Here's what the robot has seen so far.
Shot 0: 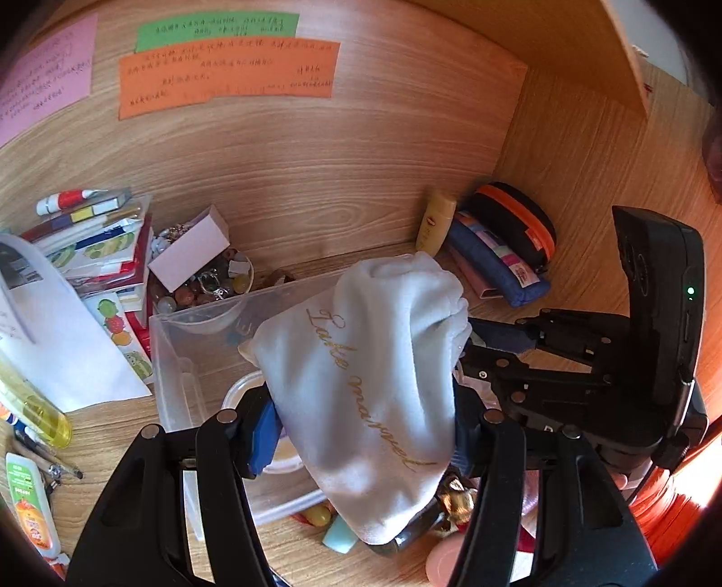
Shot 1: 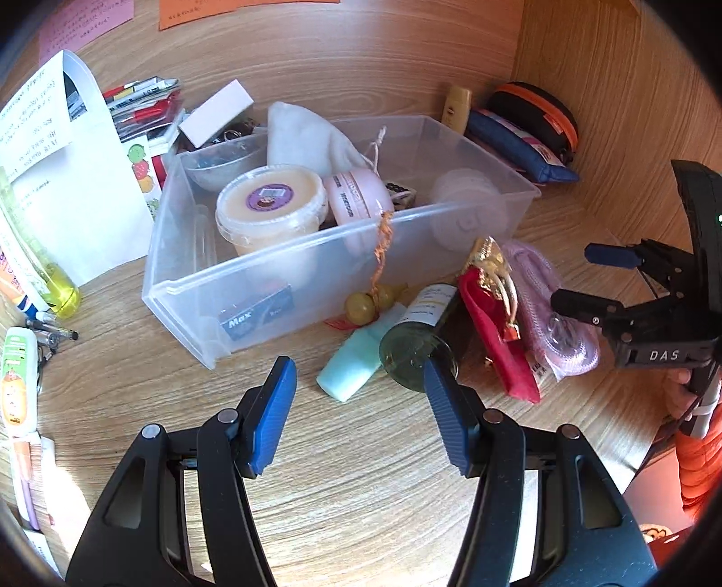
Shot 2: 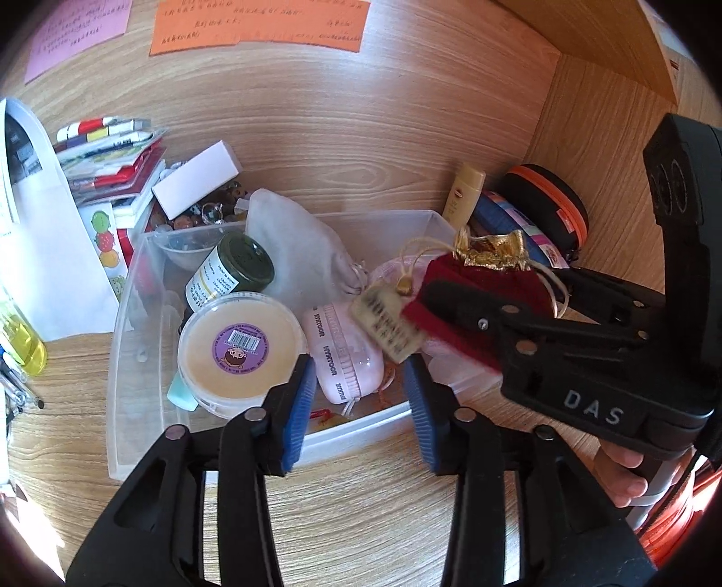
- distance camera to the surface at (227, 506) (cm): 4.1
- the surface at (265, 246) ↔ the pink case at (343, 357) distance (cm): 8.8
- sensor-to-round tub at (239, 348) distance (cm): 12.4
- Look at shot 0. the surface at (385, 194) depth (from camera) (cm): 35.9
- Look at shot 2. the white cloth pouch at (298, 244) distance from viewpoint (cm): 17.2
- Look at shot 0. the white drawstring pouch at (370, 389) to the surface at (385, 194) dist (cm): 31.9
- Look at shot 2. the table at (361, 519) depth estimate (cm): 12.6
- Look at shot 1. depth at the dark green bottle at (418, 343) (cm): 12.7
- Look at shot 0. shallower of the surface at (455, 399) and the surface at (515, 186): surface at (455, 399)
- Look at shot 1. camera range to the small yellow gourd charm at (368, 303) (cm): 16.0
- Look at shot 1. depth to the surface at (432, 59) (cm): 28.5
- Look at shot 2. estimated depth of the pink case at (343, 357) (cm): 13.9
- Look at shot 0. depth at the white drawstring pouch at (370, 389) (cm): 8.6
